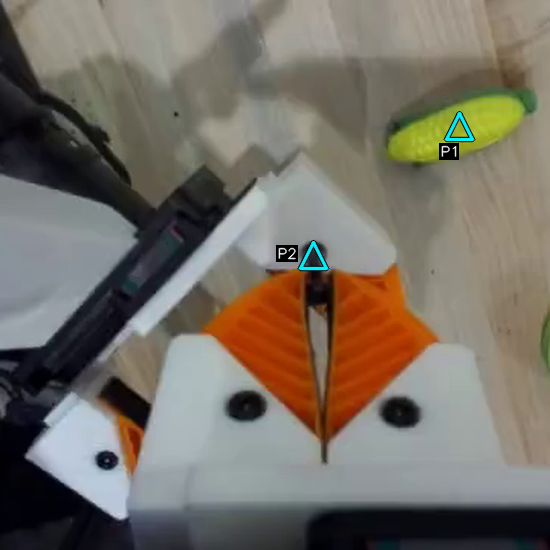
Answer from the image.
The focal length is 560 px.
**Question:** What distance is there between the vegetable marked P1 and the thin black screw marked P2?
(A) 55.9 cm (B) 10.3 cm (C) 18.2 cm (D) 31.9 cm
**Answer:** C

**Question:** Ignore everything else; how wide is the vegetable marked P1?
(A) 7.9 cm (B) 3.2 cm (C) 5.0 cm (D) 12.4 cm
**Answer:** B

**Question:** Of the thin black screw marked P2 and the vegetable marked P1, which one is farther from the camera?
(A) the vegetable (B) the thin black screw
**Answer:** A

